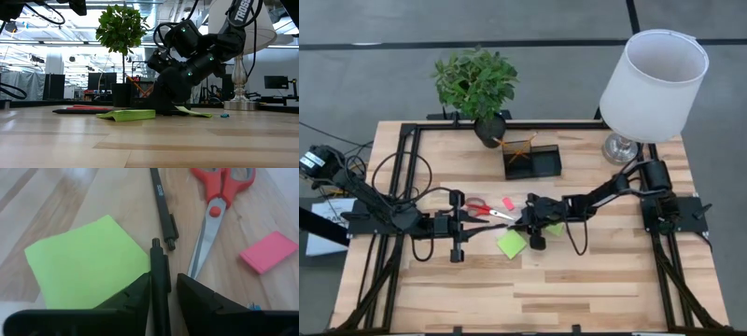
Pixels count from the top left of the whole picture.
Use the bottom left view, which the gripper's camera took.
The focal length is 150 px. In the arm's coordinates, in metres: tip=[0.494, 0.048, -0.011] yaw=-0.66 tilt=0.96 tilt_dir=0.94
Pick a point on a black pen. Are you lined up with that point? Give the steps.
Black pen: pixel (159, 275)
Where the gripper would land if lowered straight down: (165, 278)
Gap right in the image ≈ -0.004 m
Gap up in the image ≈ 0.001 m
Image right, in the arm's axes = (cos(yaw), sin(yaw)) = (cos(-0.66), sin(-0.66)) = (0.790, -0.613)
Image up, in the arm's axes = (-sin(yaw), cos(yaw)) = (0.613, 0.790)
Move = gap right × image right + gap up × image up = -0.004 × (0.790, -0.613) + 0.001 × (0.613, 0.790) = (-0.003, 0.003) m
Target = tip + move = (0.494, 0.048) + (-0.003, 0.003) = (0.491, 0.051) m
Distance to move = √((-0.003)² + 0.003²) = 0.004 m
Lined up (within 0.02 m)? 0.004 < 0.02, so yes
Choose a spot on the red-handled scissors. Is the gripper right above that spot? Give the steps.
Red-handled scissors: pixel (219, 205)
Where the gripper would land if lowered straight down: (165, 278)
Gap right in the image ≈ 0.057 m
Gap up in the image ≈ 0.075 m
Image right, in the arm's axes = (cos(yaw), sin(yaw)) = (cos(-0.66), sin(-0.66)) = (0.790, -0.613)
Image up, in the arm's axes = (-sin(yaw), cos(yaw)) = (0.613, 0.790)
Move = gap right × image right + gap up × image up = 0.057 × (0.790, -0.613) + 0.075 × (0.613, 0.790) = (0.091, 0.024) m
Target = tip + move = (0.494, 0.048) + (0.091, 0.024) = (0.585, 0.072) m
Distance to move = √(0.091² + 0.024²) = 0.094 m
Lined up (within 0.02 m)? 0.094 ≥ 0.02, so no
